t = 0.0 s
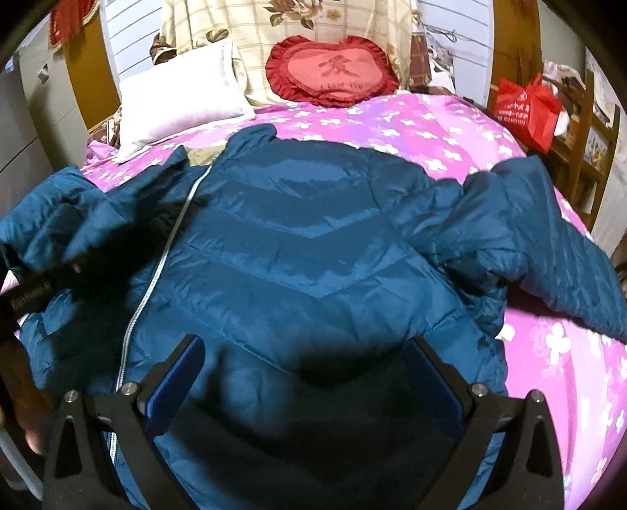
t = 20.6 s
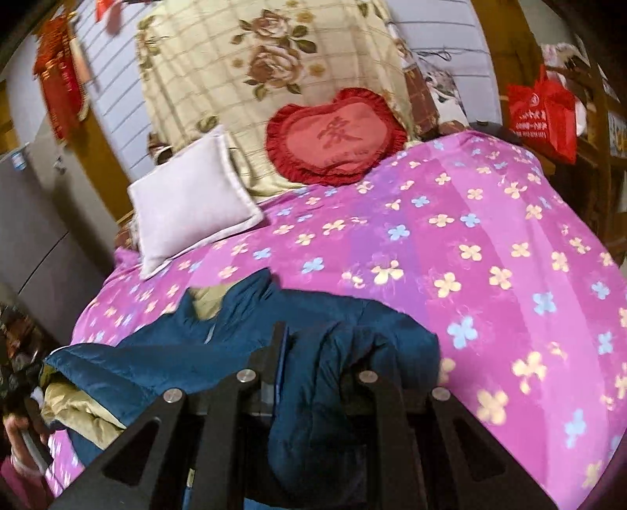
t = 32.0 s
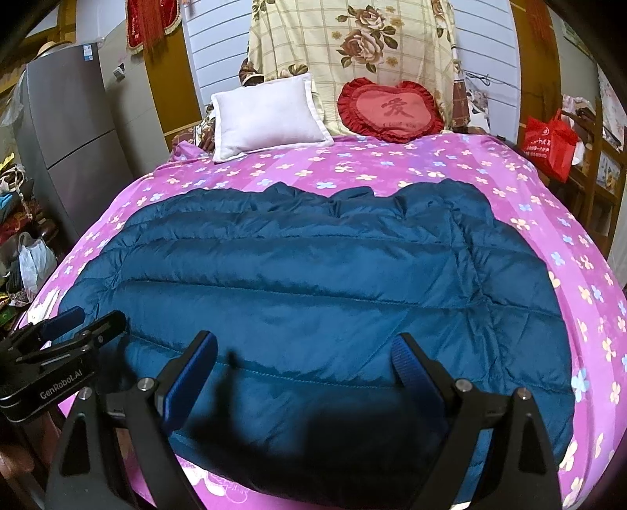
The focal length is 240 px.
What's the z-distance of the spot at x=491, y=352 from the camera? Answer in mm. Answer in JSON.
{"result_mm": 104}
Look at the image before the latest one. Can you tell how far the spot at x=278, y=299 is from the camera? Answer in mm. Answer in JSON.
{"result_mm": 311}
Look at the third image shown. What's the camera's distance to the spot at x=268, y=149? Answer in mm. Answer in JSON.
{"result_mm": 740}
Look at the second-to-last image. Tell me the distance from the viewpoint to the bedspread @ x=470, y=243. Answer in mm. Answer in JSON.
{"result_mm": 296}
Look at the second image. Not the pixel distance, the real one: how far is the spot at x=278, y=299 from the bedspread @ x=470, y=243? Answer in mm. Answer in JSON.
{"result_mm": 294}
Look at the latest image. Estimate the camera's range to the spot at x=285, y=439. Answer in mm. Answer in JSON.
{"result_mm": 97}
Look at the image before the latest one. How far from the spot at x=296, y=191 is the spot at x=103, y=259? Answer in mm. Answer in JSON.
{"result_mm": 1562}
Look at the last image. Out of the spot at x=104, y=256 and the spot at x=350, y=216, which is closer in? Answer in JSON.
{"result": "spot at x=350, y=216"}
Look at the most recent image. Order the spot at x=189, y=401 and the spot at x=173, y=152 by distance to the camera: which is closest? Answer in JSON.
{"result": "spot at x=189, y=401"}
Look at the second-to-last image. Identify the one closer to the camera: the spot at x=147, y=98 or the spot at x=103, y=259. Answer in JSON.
{"result": "spot at x=147, y=98"}
